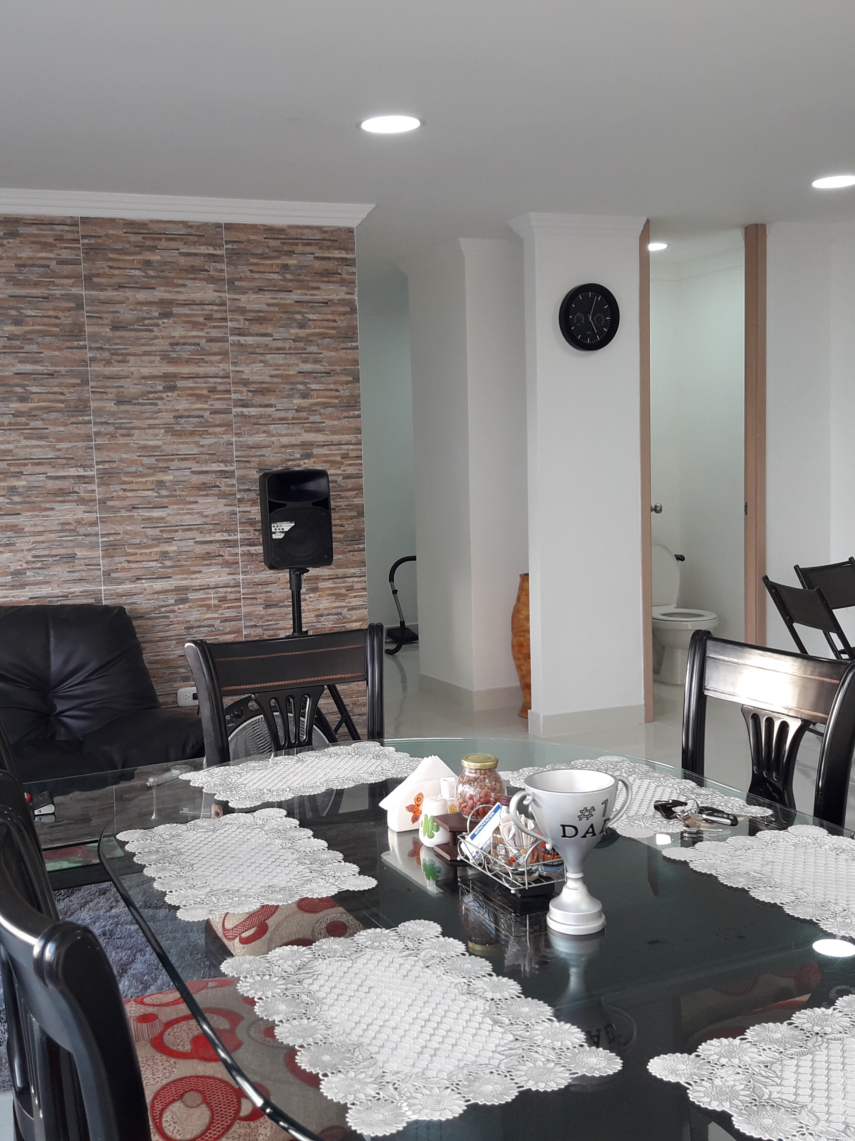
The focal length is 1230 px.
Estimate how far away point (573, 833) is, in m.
1.65
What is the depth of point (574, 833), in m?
1.65
